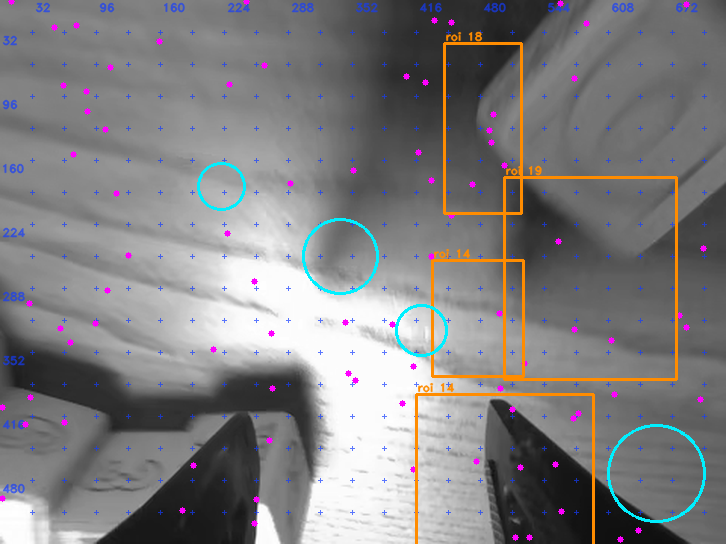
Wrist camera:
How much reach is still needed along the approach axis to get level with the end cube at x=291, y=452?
2.7 cm
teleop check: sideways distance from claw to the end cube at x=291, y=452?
1.8 cm left
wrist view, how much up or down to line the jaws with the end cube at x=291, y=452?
2.7 cm down
